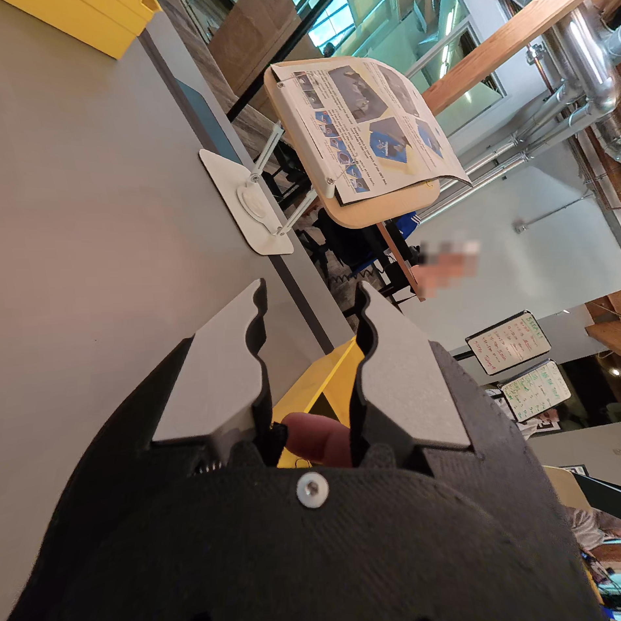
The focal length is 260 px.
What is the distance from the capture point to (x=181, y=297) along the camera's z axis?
0.312m

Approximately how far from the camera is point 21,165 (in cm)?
23.8

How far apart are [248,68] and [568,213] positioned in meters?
4.349

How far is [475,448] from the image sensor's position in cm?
6.0

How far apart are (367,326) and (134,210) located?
0.339 m

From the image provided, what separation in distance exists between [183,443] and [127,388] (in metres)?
0.211

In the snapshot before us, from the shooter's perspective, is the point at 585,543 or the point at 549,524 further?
the point at 585,543

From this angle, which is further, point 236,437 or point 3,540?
point 3,540

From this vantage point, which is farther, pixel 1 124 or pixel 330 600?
pixel 1 124

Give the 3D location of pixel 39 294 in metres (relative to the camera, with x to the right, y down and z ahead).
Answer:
(-0.212, -0.012, 0.207)

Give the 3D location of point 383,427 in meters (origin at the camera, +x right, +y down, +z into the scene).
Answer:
(0.019, 0.030, 0.067)

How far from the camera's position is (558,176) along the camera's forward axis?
344.1 centimetres

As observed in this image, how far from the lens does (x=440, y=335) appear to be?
454.8cm

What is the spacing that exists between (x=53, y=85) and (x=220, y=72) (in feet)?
11.594

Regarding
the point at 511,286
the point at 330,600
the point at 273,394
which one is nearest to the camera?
the point at 330,600

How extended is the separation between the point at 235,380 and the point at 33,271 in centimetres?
24.5

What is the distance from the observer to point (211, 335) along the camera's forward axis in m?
0.094

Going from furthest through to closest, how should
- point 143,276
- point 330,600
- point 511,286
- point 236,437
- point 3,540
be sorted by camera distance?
point 511,286, point 143,276, point 3,540, point 236,437, point 330,600

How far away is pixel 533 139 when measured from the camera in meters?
3.209

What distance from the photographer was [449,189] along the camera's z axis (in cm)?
385.4

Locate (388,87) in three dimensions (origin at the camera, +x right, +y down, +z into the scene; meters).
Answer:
(0.153, -0.439, 0.518)

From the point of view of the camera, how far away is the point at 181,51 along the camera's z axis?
0.617 meters

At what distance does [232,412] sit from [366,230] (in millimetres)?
1738
